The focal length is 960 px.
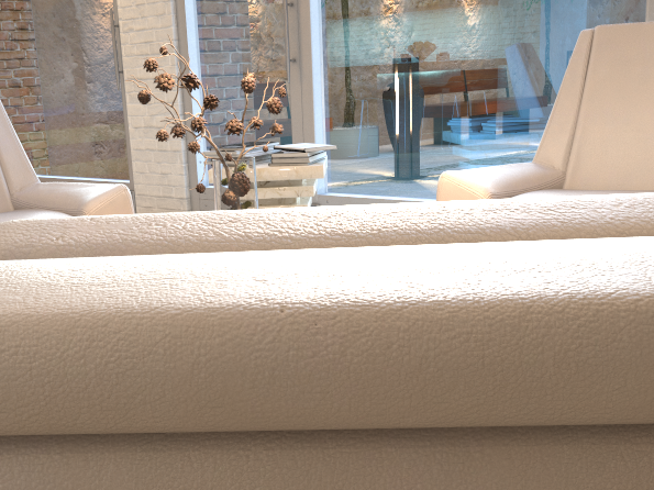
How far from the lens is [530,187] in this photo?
11.7 feet

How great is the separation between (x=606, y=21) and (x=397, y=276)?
385 cm

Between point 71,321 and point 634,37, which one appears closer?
point 71,321

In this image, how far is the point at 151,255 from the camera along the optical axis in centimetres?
79

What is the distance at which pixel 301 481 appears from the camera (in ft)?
2.12

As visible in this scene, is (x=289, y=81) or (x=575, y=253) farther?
(x=289, y=81)

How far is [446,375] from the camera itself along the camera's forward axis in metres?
0.61

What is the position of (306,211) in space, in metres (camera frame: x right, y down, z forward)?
(-0.02, -0.03, 0.90)

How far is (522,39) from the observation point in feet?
14.8

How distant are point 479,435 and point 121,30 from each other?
235 inches

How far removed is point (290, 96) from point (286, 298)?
15.9 ft

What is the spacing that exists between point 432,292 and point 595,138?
3.21 meters

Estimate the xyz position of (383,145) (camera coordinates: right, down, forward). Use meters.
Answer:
(0.29, -0.51, 5.11)

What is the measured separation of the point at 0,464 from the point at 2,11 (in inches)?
287

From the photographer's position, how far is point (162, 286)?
667 millimetres

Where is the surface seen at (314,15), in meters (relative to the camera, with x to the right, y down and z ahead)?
(-0.07, -1.20, 5.26)

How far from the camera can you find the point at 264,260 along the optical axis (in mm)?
723

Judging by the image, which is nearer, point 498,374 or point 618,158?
point 498,374

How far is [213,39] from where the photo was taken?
19.2ft

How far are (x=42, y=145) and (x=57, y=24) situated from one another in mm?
923

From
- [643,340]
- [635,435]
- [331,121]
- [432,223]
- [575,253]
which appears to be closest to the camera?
[643,340]

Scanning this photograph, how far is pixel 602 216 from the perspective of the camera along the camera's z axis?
862mm

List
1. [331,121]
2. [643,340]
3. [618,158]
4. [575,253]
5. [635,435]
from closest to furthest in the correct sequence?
[643,340] → [635,435] → [575,253] → [618,158] → [331,121]
